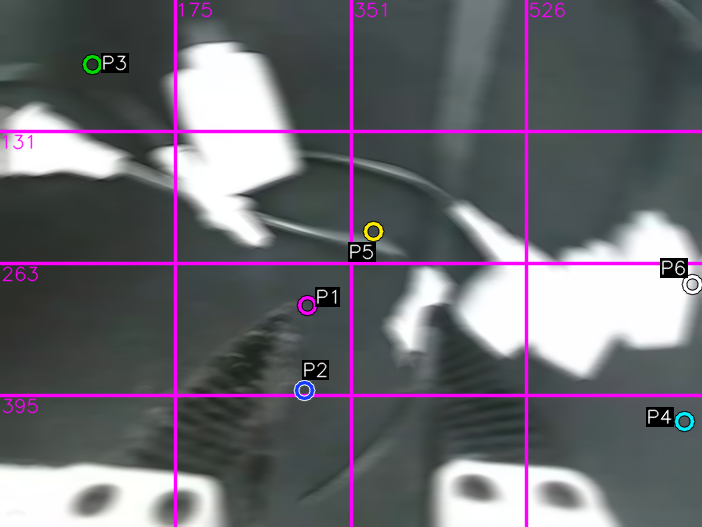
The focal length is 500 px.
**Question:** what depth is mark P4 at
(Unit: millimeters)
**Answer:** Approximately 299 millimetres

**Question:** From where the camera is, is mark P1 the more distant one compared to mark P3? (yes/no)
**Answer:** Yes

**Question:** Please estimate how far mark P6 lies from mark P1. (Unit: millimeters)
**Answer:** Approximately 201 millimetres

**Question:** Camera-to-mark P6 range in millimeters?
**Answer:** Approximately 261 millimetres

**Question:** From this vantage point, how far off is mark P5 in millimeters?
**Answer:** Approximately 237 millimetres

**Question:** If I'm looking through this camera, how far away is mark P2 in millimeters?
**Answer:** Approximately 263 millimetres

